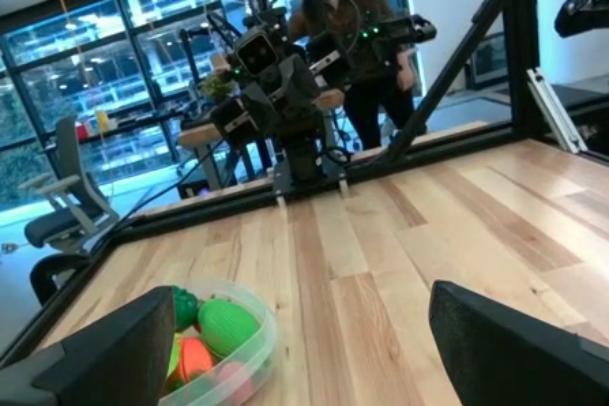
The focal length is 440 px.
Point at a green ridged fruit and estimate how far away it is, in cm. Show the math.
Position in the image: (229, 324)
Endpoints: (205, 342), (240, 306)
Span in pixels = √((240 − 205)² + (342 − 306)²) = 50 px
Real span ≈ 4.2 cm
Depth = focal length × real span ÷ span in pixels = 440 × 4.2 ÷ 50 = 37.0 cm
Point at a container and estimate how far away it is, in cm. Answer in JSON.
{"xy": [202, 403], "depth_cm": 29.9}
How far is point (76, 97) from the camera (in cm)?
469.4
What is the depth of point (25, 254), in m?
4.274
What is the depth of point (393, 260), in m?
0.481
